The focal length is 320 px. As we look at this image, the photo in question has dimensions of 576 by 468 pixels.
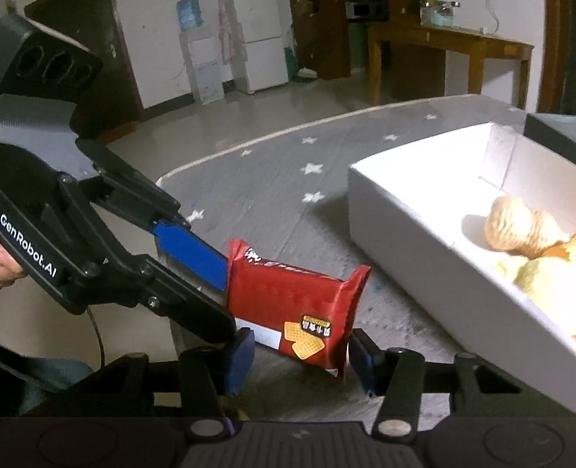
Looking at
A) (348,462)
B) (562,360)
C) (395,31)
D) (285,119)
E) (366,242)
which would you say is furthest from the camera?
(285,119)

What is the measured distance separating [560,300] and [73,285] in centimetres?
22.9

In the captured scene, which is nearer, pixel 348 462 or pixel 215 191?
pixel 348 462

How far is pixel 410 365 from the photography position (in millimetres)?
83

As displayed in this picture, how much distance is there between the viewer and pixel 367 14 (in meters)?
3.35

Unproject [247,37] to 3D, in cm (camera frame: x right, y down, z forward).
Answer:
(-44.5, -210.9, 291.8)

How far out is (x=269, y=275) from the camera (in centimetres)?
16.5

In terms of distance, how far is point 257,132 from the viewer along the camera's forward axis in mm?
2330

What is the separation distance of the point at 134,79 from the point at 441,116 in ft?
12.37

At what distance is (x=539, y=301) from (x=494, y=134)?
208 mm

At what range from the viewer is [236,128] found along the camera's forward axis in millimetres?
2493

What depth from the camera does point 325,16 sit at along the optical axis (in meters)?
3.03

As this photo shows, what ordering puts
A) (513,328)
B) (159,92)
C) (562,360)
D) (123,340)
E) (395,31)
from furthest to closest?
1. (159,92)
2. (395,31)
3. (123,340)
4. (513,328)
5. (562,360)

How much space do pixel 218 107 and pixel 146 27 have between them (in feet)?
4.69

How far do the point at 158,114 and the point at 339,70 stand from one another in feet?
7.29

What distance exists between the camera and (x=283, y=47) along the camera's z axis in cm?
319.4

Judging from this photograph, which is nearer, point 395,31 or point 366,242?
point 366,242

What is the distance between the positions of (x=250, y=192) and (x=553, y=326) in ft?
0.98

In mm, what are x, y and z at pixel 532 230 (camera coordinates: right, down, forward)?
(186, -7, 192)

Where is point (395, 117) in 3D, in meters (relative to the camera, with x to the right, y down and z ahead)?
(0.175, -0.196, 0.484)

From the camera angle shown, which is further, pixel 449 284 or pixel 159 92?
pixel 159 92

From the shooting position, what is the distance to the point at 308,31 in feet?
10.89

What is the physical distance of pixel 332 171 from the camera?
358 millimetres
